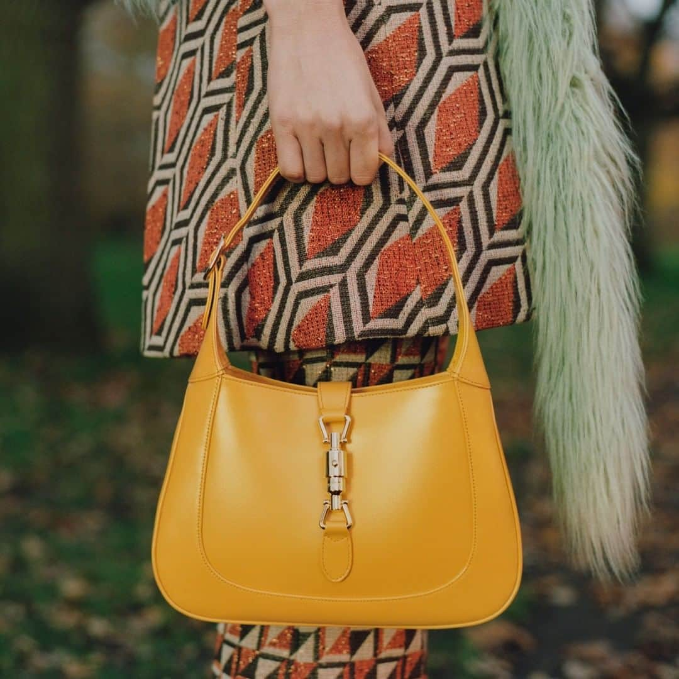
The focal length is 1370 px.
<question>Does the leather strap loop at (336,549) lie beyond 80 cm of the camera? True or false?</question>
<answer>True</answer>
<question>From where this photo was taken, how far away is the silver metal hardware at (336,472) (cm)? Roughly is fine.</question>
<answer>104</answer>
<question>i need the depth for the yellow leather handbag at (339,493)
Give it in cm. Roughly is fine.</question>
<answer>104</answer>
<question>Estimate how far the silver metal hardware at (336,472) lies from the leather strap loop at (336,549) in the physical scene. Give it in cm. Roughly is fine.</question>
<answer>6</answer>
